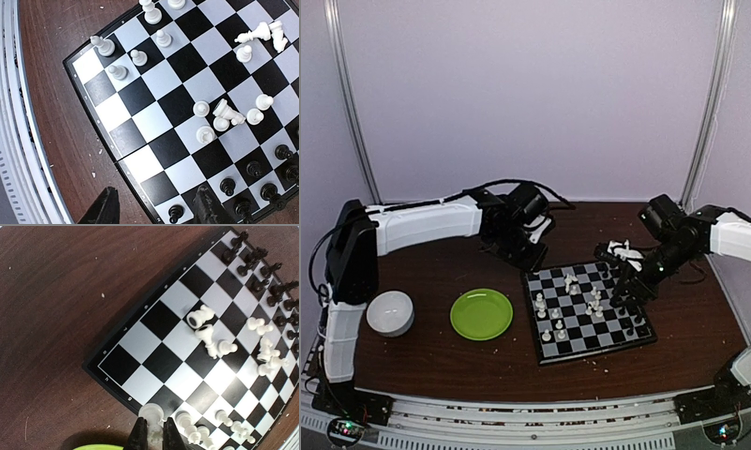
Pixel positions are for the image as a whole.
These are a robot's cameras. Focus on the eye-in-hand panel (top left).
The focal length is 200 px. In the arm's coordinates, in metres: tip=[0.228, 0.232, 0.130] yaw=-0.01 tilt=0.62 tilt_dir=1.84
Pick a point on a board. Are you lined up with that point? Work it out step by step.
Board: pixel (138, 96)
Spot straight below the gripper: (175, 160)
Offset right in the picture ≈ -0.037 m
Offset up in the picture ≈ 0.067 m
Picture right, in the arm's axes = (cos(yaw), sin(yaw)) = (cos(-0.01), sin(-0.01)) = (1.000, -0.010)
Picture up, in the arm's axes = (-sin(yaw), cos(yaw)) = (0.010, 1.000)
Move = offset right × picture right + offset up × picture up = -0.037 × (1.000, -0.010) + 0.067 × (0.010, 1.000) = (-0.036, 0.067) m
New position = tip + move = (0.228, 0.232) + (-0.036, 0.067) = (0.192, 0.299) m
Distance to move = √((-0.036)² + 0.067²) = 0.076 m
Lined up (within 0.02 m)? 0.076 ≥ 0.02, so no
